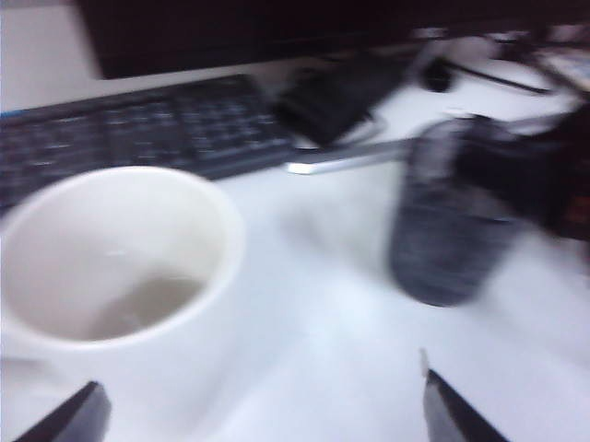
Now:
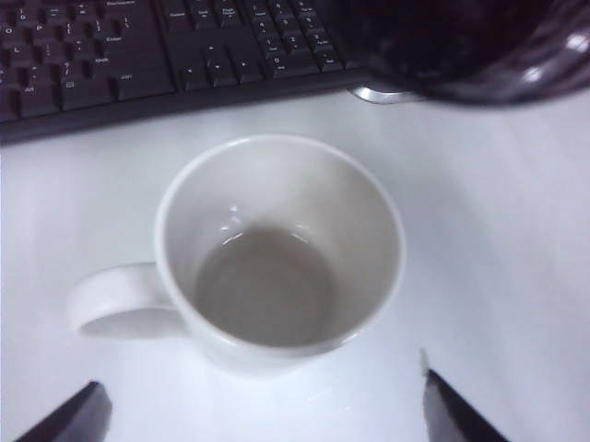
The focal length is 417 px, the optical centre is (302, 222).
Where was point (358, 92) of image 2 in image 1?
[283, 167]
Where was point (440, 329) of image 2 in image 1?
[375, 374]
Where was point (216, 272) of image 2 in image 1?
[121, 328]
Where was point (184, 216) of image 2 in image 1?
[48, 250]
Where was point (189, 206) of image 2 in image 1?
[53, 241]
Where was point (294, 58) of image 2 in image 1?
[221, 143]
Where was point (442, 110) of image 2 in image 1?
[369, 173]
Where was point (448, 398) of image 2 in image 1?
on the gripper
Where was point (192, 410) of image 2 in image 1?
out of view
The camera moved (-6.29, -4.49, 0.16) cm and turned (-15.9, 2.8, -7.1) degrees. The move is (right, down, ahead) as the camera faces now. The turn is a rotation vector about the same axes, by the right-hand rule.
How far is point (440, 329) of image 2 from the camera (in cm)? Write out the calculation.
In image 1: (375, 374)
Lens distortion: small
With the camera's turn undone = (375, 374) rotated by (15.9, -2.8, 7.1) degrees = (339, 258)
Disparity in x = 339 - 440 = -101 px
Pixels from centre = 339 - 302 = 37 px
Depth = (focal length * move right - pixels from centre * move ahead) / disparity = (417 * (-6.29) - 37 * 0.16) / (-101) = (-2622.93 - 5.92) / (-101) = -2628.85 / (-101) = 26.0 cm
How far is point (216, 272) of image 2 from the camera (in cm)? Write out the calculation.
In image 1: (121, 328)
Lens distortion: small
With the camera's turn undone = (121, 328) rotated by (15.9, -2.8, 7.1) degrees = (96, 187)
Disparity in x = 96 - 216 = -120 px
Pixels from centre = 96 - 302 = -206 px
Depth = (focal length * move right - pixels from centre * move ahead) / disparity = (417 * (-6.29) - (-206) * 0.16) / (-120) = (-2622.93 - (-32.96)) / (-120) = -2589.97 / (-120) = 21.6 cm
